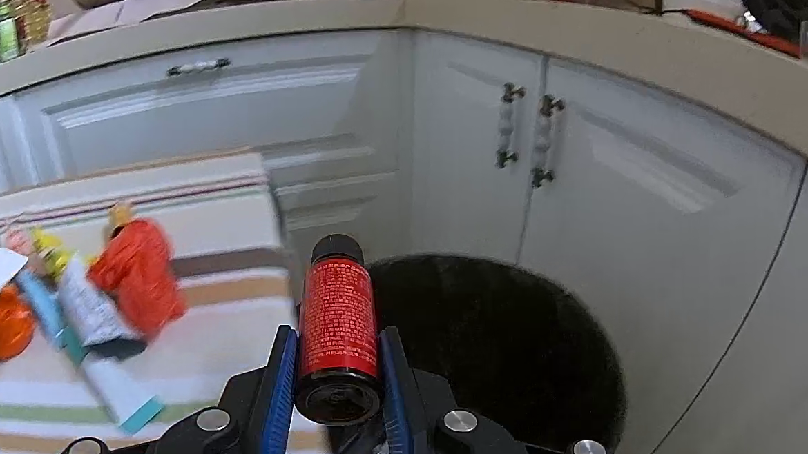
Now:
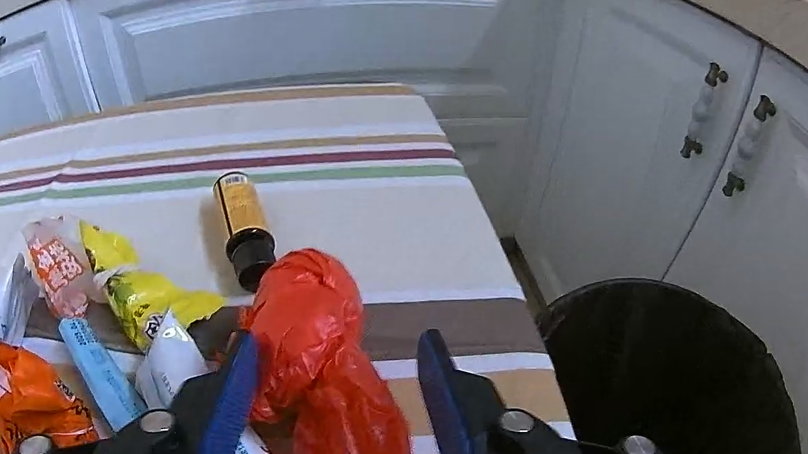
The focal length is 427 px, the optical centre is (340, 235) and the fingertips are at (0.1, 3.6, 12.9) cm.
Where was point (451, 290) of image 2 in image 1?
[236, 246]
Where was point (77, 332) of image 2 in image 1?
[31, 276]
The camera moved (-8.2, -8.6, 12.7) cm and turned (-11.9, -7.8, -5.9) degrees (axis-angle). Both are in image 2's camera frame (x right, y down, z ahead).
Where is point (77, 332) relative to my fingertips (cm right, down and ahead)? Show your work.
Match in image 1: (31, 276)
Lens distortion: large, but it has little effect on this depth
Corrected for the turn = (31, 276) rotated by (11.9, 7.8, 5.9) degrees = (112, 160)
Shift in y = 160 − 332 = -172 px
Pixels from centre = 160 − 235 = -75 px
Depth = (focal length × move down − pixels from centre × move ahead) / shift = (427 × (-8.6) − (-75) × 12.7) / (-172) = (-3672.2 − (-952.5)) / (-172) = -2719.7 / (-172) = 15.8 cm
Right of the camera ≈ -11.6 cm
Down from the camera ≈ 4.3 cm
From the fingertips = (right, down, depth) − fingertips = (-11.6, 4.3, 15.8) − (0.1, 3.6, 12.9) = (-11.7, 0.7, 2.9) cm
Between the fingers? no
